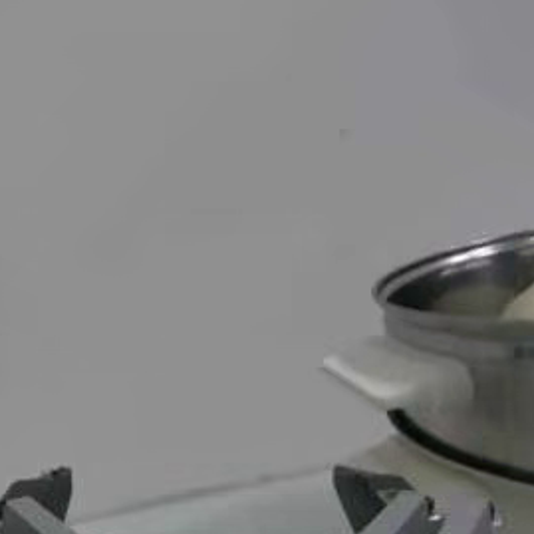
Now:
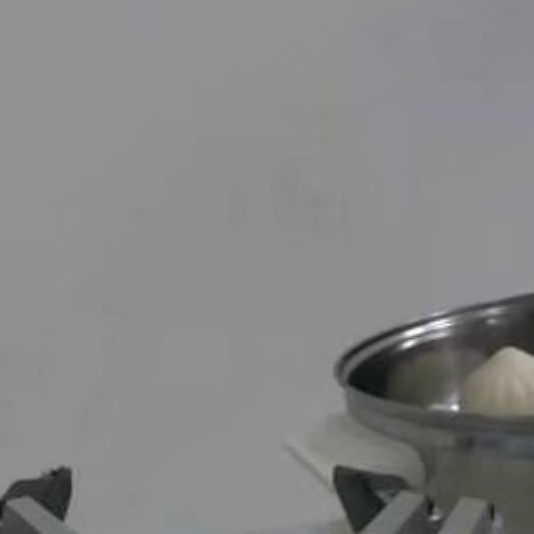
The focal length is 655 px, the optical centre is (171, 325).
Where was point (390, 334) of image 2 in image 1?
[431, 260]
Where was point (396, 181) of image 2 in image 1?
[430, 110]
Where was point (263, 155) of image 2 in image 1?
[292, 82]
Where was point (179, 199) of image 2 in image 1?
[204, 128]
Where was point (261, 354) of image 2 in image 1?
[286, 290]
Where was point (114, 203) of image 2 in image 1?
[137, 132]
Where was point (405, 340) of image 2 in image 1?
[447, 267]
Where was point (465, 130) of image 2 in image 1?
[506, 55]
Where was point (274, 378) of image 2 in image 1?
[300, 314]
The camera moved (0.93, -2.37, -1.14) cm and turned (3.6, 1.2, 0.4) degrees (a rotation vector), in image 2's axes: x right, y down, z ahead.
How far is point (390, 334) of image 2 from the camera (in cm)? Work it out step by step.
Same point in image 1: (431, 260)
Lens distortion: small
Without the rotation = (431, 260) rotated by (-3.6, -1.2, -0.4) degrees = (414, 300)
Parallax in y = 300 − 334 = -34 px
Pixels from centre = 300 − 325 = -25 px
Depth = (focal length × move down − pixels from centre × move ahead) ÷ parallax = (655 × (-2.37) − (-25) × (-1.14)) ÷ (-34) = (-1552.35 − 28.5) ÷ (-34) = -1580.85 ÷ (-34) = 46.5 cm
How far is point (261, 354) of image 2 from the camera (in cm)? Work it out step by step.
Same point in image 1: (286, 290)
Lens distortion: small
Without the rotation = (286, 290) rotated by (-3.6, -1.2, -0.4) degrees = (272, 330)
Parallax in y = 330 − 354 = -24 px
Pixels from centre = 330 − 325 = 5 px
Depth = (focal length × move down − pixels from centre × move ahead) ÷ parallax = (655 × (-2.37) − 5 × (-1.14)) ÷ (-24) = (-1552.35 − (-5.7)) ÷ (-24) = -1546.65 ÷ (-24) = 64.4 cm
